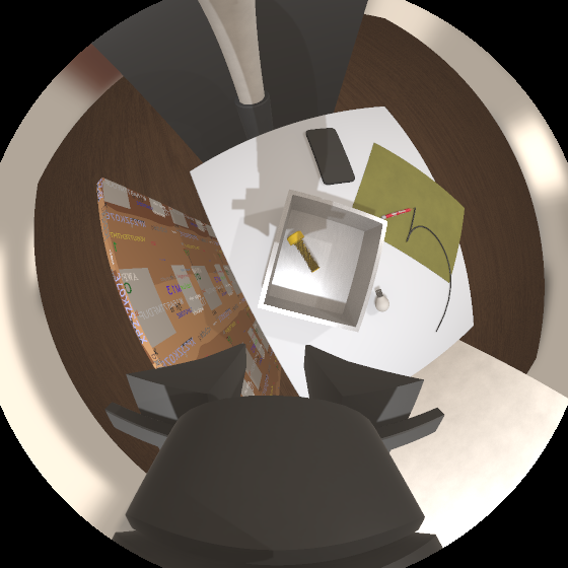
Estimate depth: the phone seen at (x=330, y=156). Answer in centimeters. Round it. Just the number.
34

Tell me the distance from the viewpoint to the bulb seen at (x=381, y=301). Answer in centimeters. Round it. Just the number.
35

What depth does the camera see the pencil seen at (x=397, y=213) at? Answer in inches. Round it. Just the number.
14

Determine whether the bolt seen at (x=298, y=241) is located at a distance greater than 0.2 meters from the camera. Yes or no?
Yes.

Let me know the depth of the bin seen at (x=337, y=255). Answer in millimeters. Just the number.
367

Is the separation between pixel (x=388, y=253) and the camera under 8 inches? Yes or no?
No.

